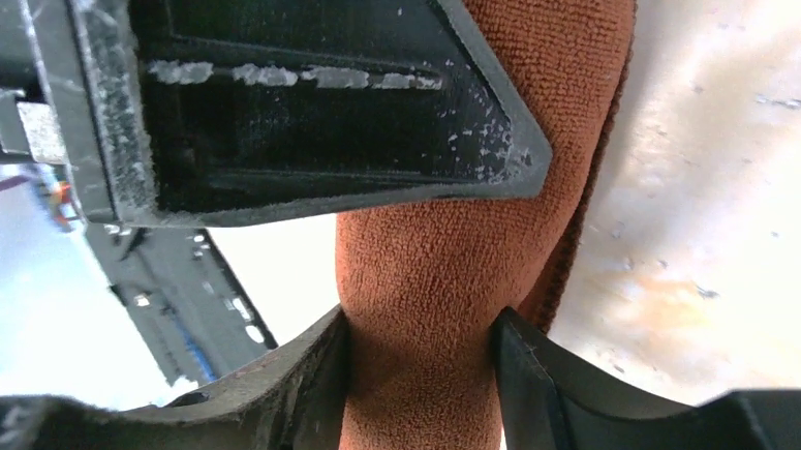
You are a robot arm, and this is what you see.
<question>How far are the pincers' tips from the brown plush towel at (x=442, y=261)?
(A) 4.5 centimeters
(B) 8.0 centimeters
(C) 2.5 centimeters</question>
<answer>A</answer>
